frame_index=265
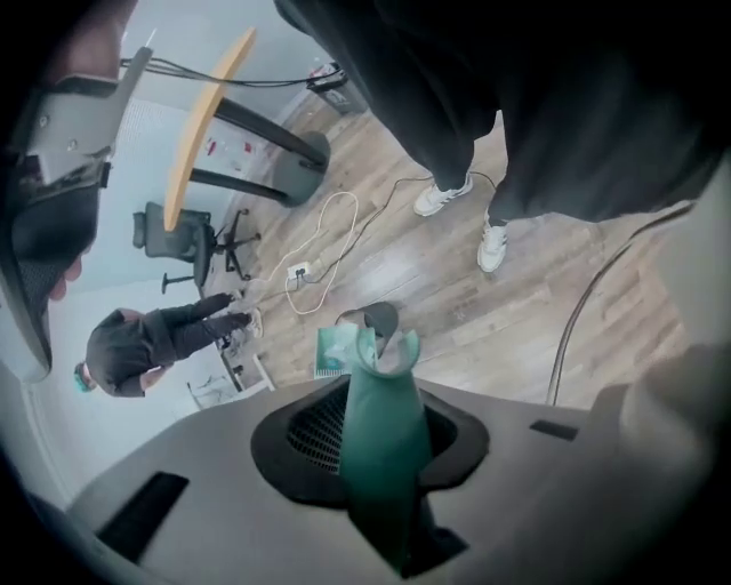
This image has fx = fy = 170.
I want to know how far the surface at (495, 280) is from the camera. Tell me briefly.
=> Roughly 62.8 centimeters.
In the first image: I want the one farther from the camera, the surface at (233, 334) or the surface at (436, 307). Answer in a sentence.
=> The farther one is the surface at (233, 334).
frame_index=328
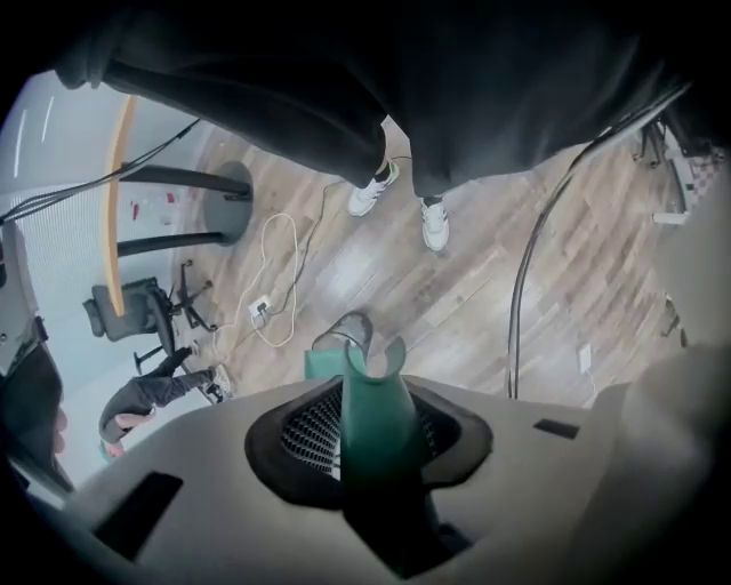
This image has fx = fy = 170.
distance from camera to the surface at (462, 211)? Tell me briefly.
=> Somewhere near 63.1 centimeters.
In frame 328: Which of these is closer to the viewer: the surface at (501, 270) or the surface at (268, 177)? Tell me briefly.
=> The surface at (501, 270), by the look of it.
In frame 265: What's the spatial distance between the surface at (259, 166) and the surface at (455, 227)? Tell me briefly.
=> approx 163.7 centimeters
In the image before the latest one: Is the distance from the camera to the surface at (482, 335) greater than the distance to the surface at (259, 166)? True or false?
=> false
